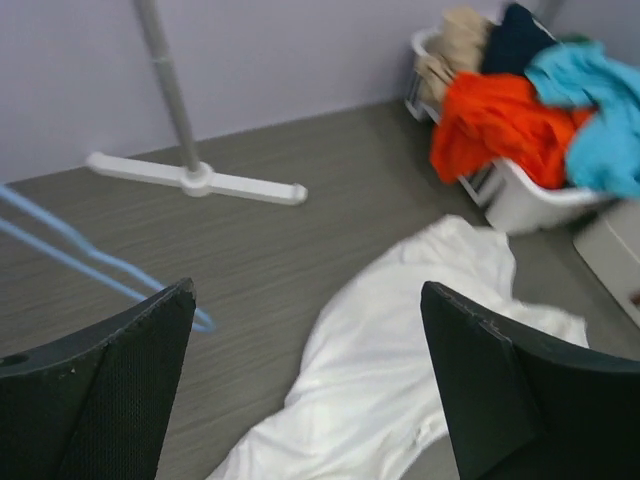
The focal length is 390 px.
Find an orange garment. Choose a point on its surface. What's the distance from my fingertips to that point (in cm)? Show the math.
Where the fingertips would meet: at (312, 290), depth ≈ 14.9 cm
Orange garment: at (494, 119), depth ≈ 56.7 cm
Forward = object depth − fingertip depth = 56.7 − 14.9 = 41.8 cm
Right of the fingertips ≈ 25.6 cm
Down from the fingertips ≈ -19.7 cm
Straight-line distance = √(forward² + right² + down²) = √(41.8² + 25.6² + (-19.7)²) = 52.8 cm
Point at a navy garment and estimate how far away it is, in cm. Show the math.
Location: (516, 40)
Opposite edges: (493, 29), (528, 64)
Size in pixels = √((528 − 493)² + (64 − 29)²) = 49 px
Actual size ≈ 8.0 cm
Depth = focal length × actual size / size in pixels = 390 × 8.0 / 49 = 63.7 cm
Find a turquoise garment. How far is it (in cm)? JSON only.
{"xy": [572, 75], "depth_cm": 59.8}
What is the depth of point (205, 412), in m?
0.504
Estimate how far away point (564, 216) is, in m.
0.627
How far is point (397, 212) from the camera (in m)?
0.697
